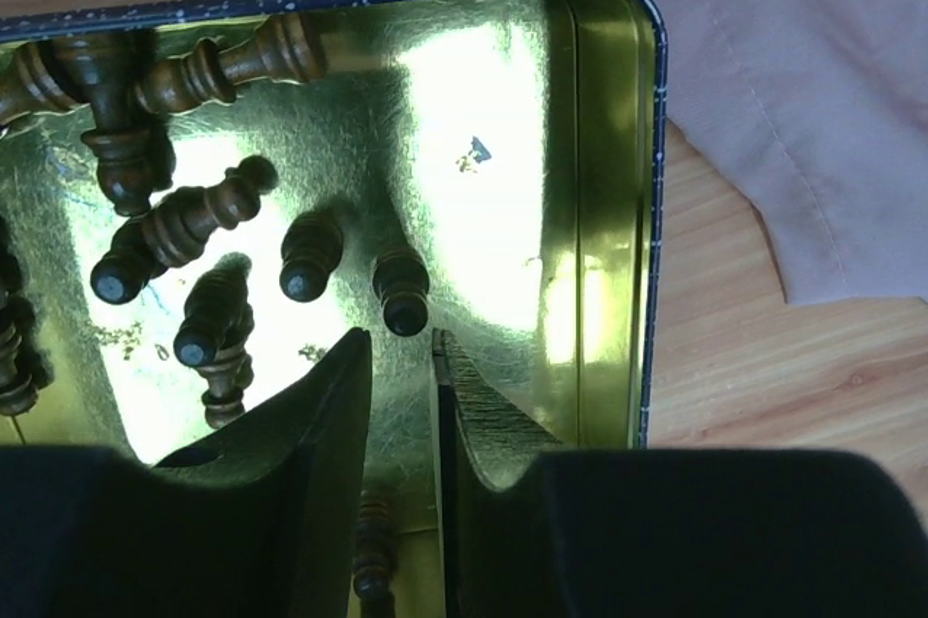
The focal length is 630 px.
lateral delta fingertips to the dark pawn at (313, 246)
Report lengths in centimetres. Left 2.2 centimetres.
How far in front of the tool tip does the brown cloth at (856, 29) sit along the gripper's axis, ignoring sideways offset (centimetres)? 5.3 centimetres.
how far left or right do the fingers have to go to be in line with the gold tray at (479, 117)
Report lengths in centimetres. Right 2.0 centimetres.
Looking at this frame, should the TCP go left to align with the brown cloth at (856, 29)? No.
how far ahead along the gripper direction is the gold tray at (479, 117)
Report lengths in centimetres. 5.1 centimetres.
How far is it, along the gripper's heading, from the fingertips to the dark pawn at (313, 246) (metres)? 0.023 metres.
